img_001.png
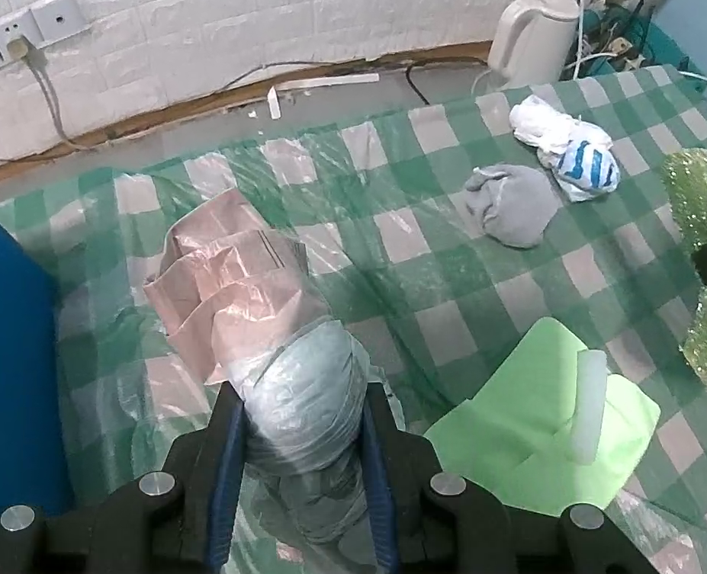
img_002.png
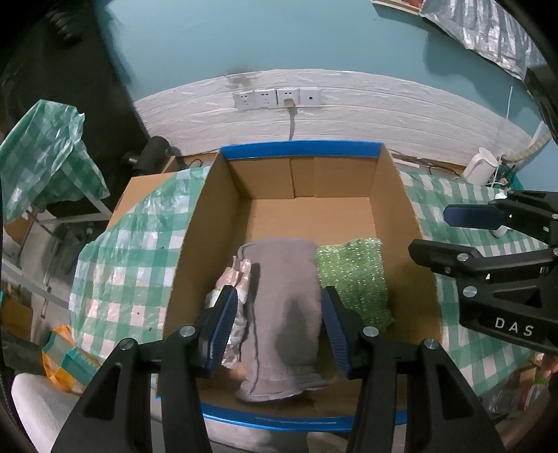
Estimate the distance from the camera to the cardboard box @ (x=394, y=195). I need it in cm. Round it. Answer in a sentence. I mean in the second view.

The cardboard box @ (x=394, y=195) appears at a camera distance of 22 cm.

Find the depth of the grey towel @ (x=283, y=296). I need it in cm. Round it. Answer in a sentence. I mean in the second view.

The distance between the lens and the grey towel @ (x=283, y=296) is 22 cm.

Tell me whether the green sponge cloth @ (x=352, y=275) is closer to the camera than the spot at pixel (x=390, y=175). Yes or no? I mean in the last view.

Yes

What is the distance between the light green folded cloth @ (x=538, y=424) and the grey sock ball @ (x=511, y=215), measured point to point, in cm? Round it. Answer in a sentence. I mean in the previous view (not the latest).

The vector from the light green folded cloth @ (x=538, y=424) to the grey sock ball @ (x=511, y=215) has a length of 12 cm.

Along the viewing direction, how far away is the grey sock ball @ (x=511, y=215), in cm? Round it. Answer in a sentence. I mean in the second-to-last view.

The range from the camera to the grey sock ball @ (x=511, y=215) is 27 cm.

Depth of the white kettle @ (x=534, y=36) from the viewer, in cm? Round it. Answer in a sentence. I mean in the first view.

The camera depth at the white kettle @ (x=534, y=36) is 69 cm.

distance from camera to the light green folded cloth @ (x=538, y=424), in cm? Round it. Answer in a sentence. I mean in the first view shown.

The light green folded cloth @ (x=538, y=424) has a depth from the camera of 25 cm.

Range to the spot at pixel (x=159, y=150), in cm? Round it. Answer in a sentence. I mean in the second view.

The spot at pixel (x=159, y=150) appears at a camera distance of 81 cm.

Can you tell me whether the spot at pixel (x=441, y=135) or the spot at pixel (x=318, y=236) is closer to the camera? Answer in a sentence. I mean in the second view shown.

Between the spot at pixel (x=441, y=135) and the spot at pixel (x=318, y=236), the lens is nearest to the spot at pixel (x=318, y=236).

